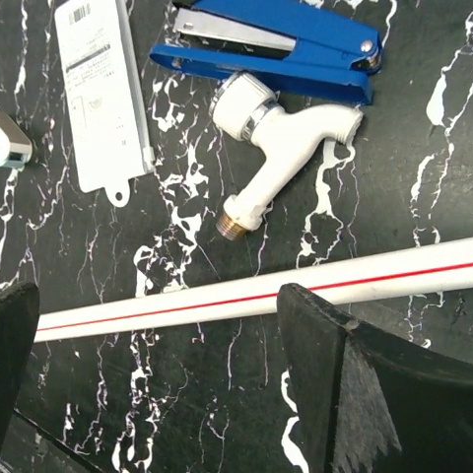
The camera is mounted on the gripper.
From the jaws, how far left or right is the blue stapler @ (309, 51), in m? Approximately 0.085 meters to the right.
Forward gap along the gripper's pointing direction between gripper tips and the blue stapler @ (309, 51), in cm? Estimated 15.6 centimeters.
